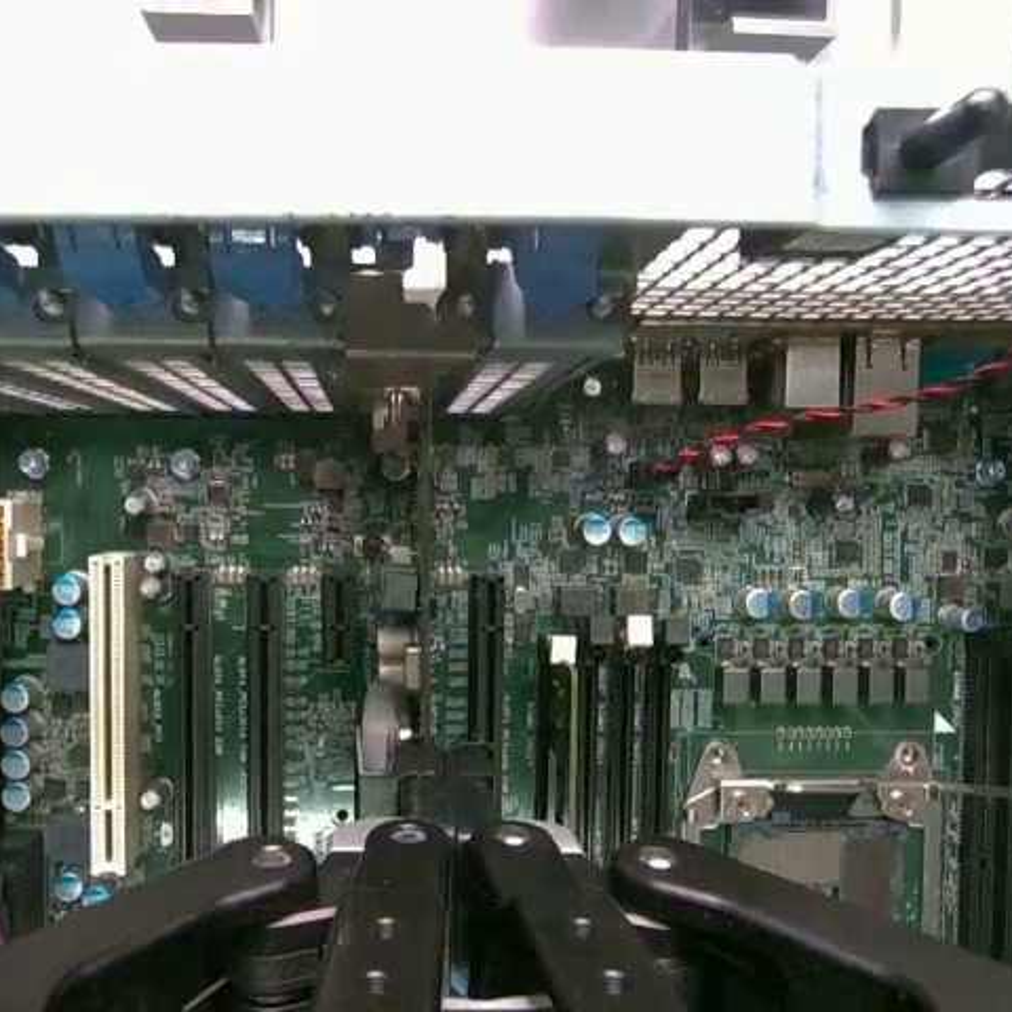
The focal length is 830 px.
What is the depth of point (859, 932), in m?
0.085
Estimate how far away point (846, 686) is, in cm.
22.9
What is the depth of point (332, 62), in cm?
8.1
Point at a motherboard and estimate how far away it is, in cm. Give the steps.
Location: (711, 652)
Opposite edges: (4, 631), (967, 656)
Span in pixels = sqrt((967 - 4)^2 + (656 - 631)^2) = 963 px
Actual span: about 27.4 cm
Depth = focal length * actual span / span in pixels = 830 * 27.4 / 963 = 23.6 cm
